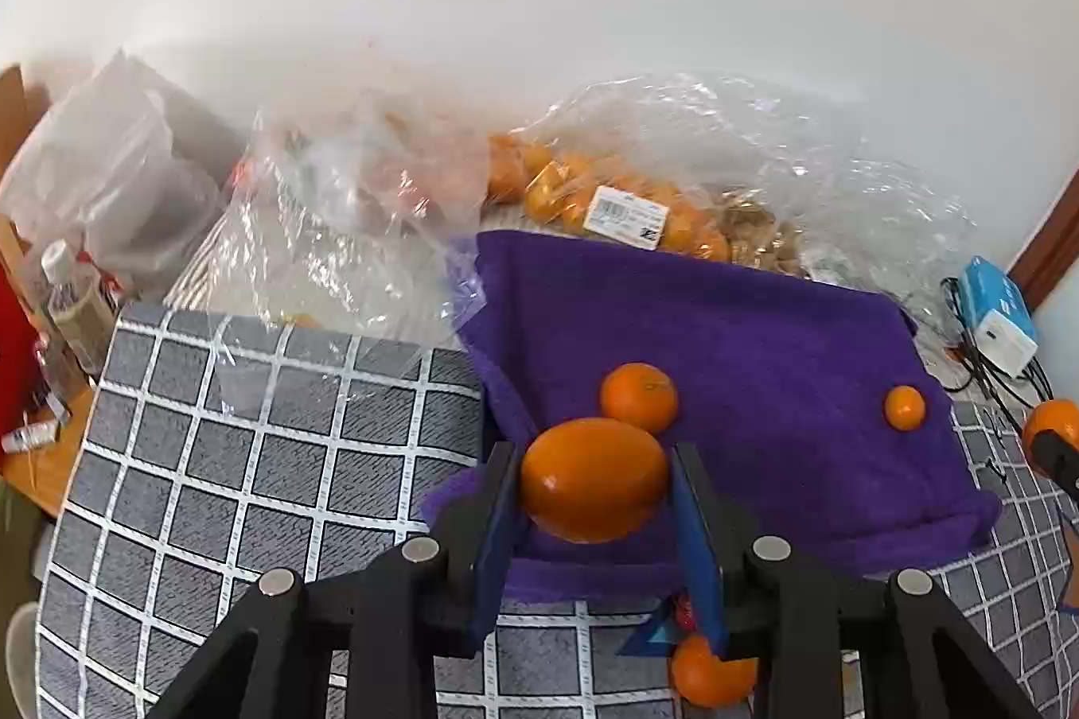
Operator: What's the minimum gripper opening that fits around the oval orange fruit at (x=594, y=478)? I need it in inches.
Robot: 1.3 inches
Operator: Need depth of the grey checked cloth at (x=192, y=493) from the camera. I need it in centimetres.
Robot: 17.4 centimetres
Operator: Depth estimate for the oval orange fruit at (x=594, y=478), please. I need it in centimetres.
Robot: 10.4 centimetres
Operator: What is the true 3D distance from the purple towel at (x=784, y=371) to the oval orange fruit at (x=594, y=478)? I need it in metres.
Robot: 0.260 metres
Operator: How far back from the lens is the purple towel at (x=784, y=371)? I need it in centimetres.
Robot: 32.6 centimetres
